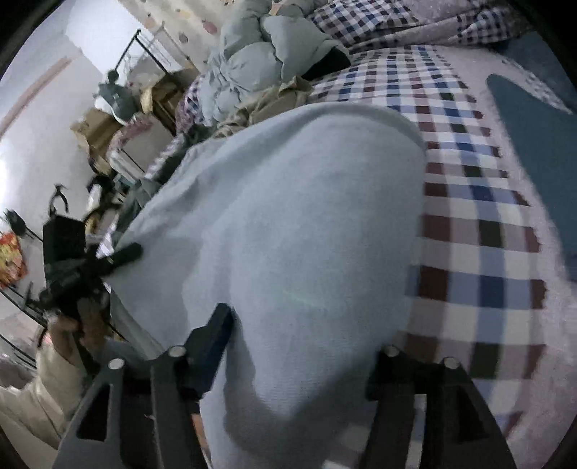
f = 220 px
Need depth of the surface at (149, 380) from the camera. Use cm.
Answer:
6.2 cm
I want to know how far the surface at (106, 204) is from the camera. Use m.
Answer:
1.318 m
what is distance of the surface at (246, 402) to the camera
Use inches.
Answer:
3.2 in
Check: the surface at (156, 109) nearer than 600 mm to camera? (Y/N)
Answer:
N
